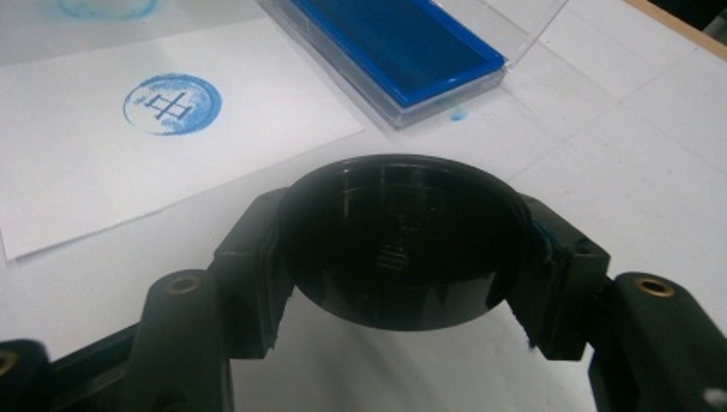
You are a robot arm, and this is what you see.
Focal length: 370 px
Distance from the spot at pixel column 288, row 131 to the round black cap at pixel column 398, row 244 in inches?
4.4

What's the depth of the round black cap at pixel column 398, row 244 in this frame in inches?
3.3

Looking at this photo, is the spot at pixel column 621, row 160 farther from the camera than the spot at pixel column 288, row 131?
yes

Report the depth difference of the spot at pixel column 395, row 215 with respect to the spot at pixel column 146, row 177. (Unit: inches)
-2.5

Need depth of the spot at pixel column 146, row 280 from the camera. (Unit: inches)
5.1

